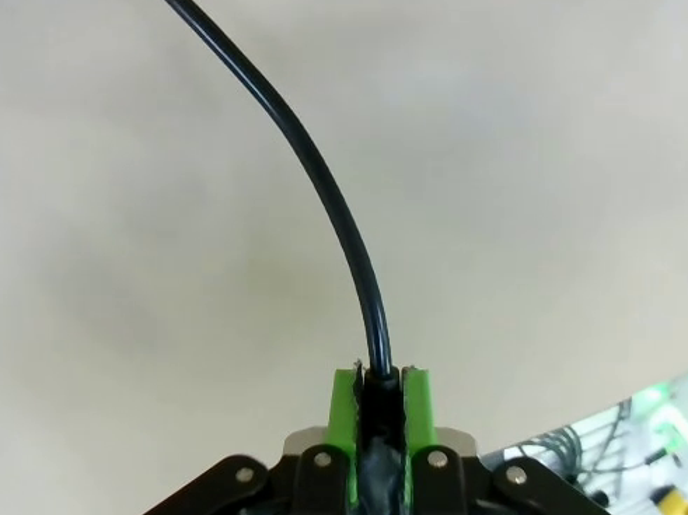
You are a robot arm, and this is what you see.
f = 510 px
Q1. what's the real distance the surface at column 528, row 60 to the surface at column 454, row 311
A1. They're about 14.4 cm apart.

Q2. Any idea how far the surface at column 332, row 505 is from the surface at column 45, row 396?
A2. That's roughly 26.2 cm.

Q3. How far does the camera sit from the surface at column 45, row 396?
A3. Roughly 26.9 cm.

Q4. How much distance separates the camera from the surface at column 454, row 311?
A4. I'd say 28.3 cm.

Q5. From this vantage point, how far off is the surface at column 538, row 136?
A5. I'd say 25.4 cm.

